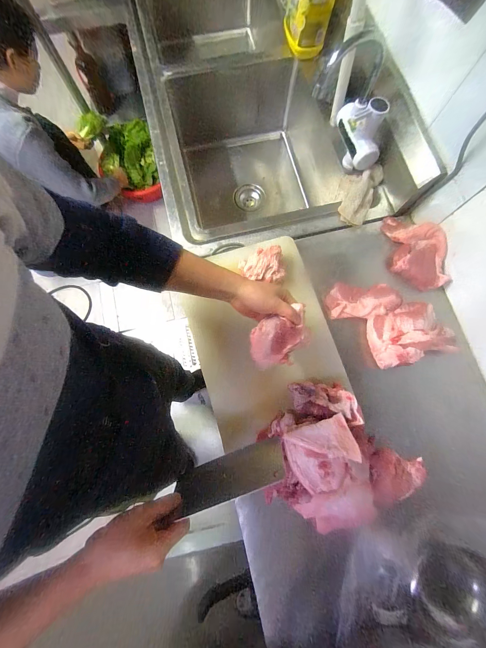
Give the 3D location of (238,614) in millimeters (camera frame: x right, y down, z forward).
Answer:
(-11, 656, 587)

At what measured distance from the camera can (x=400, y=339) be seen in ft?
1.737

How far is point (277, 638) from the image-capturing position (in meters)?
0.438

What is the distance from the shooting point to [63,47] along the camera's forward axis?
1.215m

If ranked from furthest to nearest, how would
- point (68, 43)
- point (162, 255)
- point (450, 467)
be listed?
point (68, 43), point (450, 467), point (162, 255)

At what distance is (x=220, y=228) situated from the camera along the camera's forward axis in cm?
65.2

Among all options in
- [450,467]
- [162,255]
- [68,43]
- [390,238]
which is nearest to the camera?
[162,255]

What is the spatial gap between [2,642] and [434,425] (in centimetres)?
72.7

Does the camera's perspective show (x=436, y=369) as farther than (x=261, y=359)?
Yes

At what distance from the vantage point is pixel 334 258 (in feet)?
2.085

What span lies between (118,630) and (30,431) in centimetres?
76.0

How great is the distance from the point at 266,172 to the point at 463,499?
1064 mm

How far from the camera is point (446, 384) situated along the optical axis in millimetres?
570

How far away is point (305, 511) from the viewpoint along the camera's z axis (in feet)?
1.550

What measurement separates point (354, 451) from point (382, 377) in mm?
231

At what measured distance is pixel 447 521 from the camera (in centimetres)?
50.0

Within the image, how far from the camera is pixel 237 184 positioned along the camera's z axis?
39.03 inches

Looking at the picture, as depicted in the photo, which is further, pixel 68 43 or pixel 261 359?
pixel 68 43

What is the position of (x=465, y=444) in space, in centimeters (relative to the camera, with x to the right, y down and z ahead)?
(46.1, 25.1, 54.1)

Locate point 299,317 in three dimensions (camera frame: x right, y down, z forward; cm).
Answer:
(9.4, -1.2, 43.5)

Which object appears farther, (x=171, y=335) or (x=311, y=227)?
(x=171, y=335)

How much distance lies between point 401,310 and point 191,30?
139.6cm

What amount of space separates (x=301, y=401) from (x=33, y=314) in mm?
446
